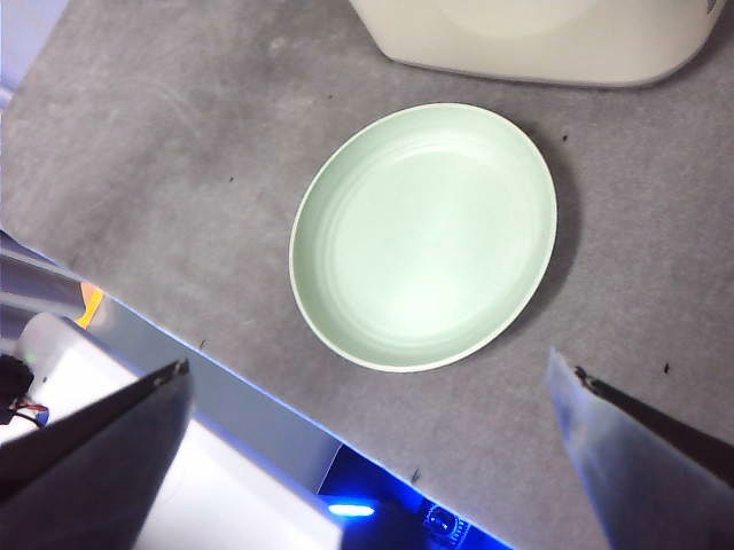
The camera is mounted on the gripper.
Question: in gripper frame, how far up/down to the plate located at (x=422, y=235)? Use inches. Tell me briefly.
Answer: The gripper should go 1.5 inches down.

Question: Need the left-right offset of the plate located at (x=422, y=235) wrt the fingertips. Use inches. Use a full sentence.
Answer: The TCP must translate sideways to align with the plate located at (x=422, y=235), by 1.4 inches to the right.

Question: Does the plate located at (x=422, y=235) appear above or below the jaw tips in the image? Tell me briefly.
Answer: The plate located at (x=422, y=235) appears above the jaw tips in the image.

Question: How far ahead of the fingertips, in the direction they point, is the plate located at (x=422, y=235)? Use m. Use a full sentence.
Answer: The forward distance from the fingertips along the approach axis to the plate located at (x=422, y=235) is 0.249 metres.

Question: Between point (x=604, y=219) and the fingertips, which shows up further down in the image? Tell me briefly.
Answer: The fingertips are further down in the image.

